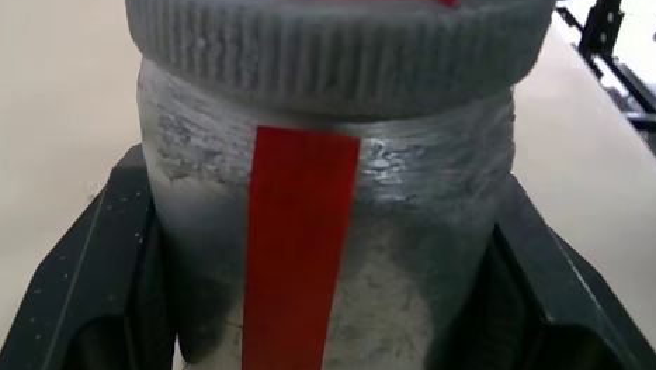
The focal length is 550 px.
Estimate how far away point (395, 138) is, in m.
0.053
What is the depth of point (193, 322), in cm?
6.9
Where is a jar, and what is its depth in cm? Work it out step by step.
Pixel: (313, 256)
Edge pixels: (151, 177), (506, 177)
Span in pixels = 506 - 151 = 355 px
Actual span ≈ 4.0 cm
Depth = focal length * actual span / span in pixels = 550 * 4.0 / 355 = 6.2 cm
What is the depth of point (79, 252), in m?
0.062
